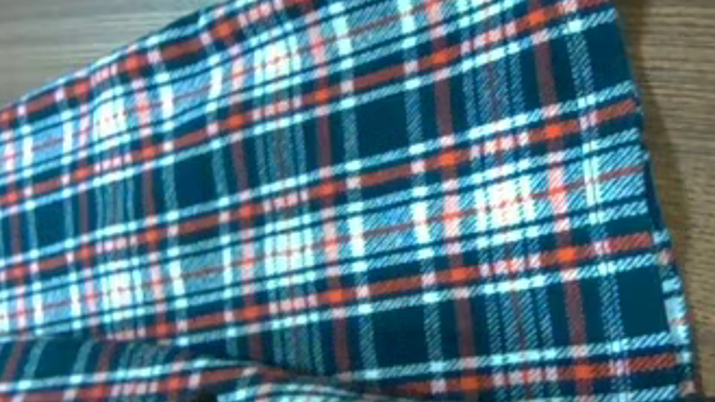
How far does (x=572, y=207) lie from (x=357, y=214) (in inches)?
3.19

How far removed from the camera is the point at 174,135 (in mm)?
305

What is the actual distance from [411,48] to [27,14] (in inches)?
8.88

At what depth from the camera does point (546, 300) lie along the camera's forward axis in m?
0.21

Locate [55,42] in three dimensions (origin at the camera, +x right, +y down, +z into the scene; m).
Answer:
(-0.143, -0.077, 0.360)

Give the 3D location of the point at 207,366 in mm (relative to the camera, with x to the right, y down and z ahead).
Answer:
(-53, 60, 272)

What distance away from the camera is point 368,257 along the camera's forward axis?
251 millimetres

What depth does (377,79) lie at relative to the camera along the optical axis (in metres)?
0.25

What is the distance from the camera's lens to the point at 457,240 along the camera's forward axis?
0.23 meters

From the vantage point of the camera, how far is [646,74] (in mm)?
203

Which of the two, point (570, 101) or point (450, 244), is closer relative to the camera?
point (570, 101)

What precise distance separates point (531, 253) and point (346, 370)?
8.3cm

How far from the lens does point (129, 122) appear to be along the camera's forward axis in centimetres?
31.9

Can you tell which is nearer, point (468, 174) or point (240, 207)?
point (468, 174)

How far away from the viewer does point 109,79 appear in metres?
0.32

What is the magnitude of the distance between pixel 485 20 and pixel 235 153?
114 millimetres

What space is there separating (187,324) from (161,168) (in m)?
0.07

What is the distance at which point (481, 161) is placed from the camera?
22.7 centimetres

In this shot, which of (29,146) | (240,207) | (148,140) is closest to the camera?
(240,207)

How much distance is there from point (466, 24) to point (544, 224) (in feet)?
0.24

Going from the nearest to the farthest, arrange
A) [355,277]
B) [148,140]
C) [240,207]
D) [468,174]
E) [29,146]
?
[468,174] → [355,277] → [240,207] → [148,140] → [29,146]

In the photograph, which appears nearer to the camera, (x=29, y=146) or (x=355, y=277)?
(x=355, y=277)

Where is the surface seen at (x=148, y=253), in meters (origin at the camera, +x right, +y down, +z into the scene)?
(-0.085, 0.021, 0.311)
